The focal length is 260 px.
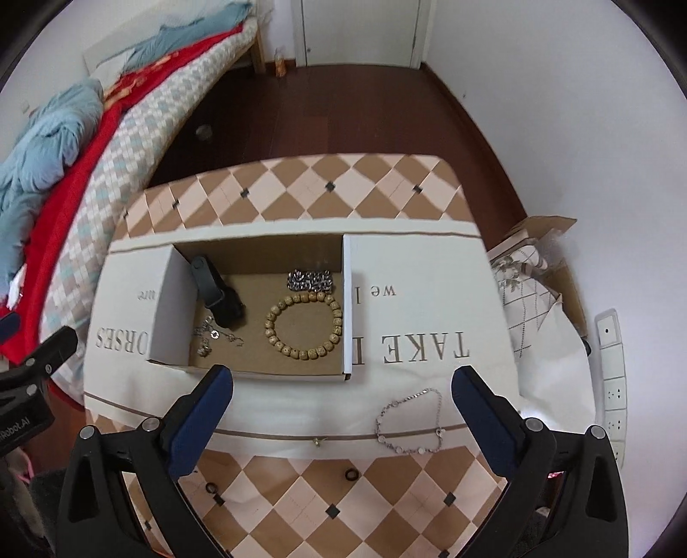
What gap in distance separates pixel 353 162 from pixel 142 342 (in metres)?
0.382

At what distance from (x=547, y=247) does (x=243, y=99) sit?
1.734 m

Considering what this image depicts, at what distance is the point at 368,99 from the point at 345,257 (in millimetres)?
1450

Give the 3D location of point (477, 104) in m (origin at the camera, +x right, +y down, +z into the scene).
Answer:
(0.684, -0.948, 0.953)

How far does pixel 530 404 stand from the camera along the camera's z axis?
1.512ft

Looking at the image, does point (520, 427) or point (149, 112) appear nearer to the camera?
point (520, 427)

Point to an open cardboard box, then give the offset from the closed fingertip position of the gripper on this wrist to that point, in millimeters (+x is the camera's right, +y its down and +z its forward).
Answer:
[345,300], offset (2, -30, 74)

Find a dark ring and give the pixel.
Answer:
[351, 475]

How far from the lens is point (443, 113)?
1174 mm

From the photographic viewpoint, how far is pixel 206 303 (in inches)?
9.03

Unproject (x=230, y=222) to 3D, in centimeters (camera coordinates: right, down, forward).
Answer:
(-14.6, -9.1, 31.9)

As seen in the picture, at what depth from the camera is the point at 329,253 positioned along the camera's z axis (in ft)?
0.837

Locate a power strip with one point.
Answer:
(612, 377)

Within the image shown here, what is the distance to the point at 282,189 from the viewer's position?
338 millimetres

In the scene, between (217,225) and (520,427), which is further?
(217,225)

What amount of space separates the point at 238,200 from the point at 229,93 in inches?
65.44

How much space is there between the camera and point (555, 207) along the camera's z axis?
0.629m

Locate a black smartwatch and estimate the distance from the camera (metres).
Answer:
(217,289), 0.231 metres

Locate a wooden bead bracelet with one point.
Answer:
(304, 325)

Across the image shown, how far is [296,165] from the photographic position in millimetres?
356

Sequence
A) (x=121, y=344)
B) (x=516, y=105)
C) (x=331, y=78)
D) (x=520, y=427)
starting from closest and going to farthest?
(x=520, y=427), (x=121, y=344), (x=516, y=105), (x=331, y=78)

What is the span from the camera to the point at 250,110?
46.14 inches

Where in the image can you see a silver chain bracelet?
(310,280)
